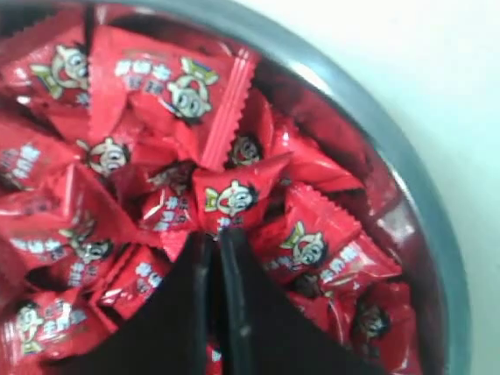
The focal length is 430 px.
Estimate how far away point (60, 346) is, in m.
0.132
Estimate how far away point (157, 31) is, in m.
0.112
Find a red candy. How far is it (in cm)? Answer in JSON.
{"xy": [186, 94], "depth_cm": 10.6}
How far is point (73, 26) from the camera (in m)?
0.112
